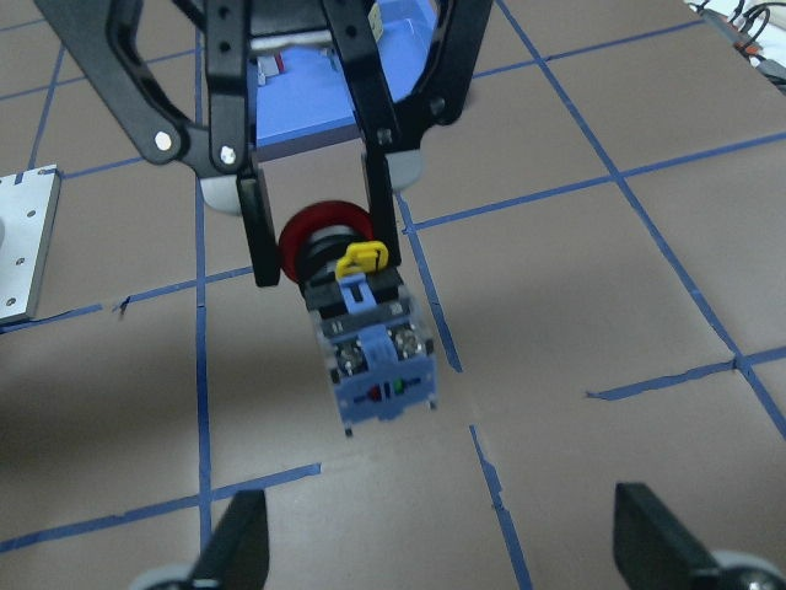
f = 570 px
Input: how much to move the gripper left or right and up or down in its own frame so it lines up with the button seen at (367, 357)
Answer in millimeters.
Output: 21 mm to the left, then 36 mm up.
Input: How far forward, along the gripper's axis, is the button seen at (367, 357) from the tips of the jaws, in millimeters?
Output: ~23 mm.
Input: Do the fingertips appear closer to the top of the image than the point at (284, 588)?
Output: Yep.
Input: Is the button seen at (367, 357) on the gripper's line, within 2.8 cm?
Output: Nope.
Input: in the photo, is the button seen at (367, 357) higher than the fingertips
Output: Yep.
